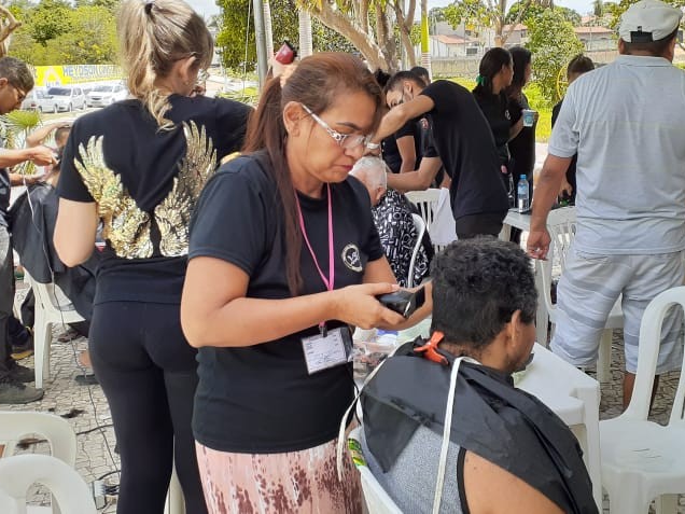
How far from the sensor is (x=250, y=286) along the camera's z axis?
1577 millimetres

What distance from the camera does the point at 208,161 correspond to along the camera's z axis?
2.18 m

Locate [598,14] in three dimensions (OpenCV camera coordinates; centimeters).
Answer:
(607, -577, 1947)

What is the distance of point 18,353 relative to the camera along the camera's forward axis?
536 centimetres

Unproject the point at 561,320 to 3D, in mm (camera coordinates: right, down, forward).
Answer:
(940, 273, 3529)

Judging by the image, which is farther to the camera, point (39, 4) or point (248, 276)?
point (39, 4)

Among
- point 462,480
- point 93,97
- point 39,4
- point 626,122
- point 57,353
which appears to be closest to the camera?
point 462,480

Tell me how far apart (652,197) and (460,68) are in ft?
155

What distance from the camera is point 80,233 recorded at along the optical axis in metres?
2.17

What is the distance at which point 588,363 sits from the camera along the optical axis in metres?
3.44

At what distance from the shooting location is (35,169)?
543 centimetres

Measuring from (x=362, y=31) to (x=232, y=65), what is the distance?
680 inches

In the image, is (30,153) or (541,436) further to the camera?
(30,153)

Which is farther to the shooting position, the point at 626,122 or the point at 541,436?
the point at 626,122

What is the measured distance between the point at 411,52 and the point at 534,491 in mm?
14692

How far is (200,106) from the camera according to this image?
2.17 m

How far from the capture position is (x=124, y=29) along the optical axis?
2133 millimetres

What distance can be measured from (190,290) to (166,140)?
0.71 meters

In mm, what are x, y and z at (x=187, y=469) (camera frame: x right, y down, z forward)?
(-399, 552, 2223)

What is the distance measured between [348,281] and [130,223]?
2.32ft

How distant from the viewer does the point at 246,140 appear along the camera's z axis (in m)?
1.74

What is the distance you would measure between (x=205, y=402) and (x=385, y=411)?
1.23 ft

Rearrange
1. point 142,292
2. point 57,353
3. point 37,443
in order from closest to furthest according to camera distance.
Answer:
point 142,292, point 37,443, point 57,353
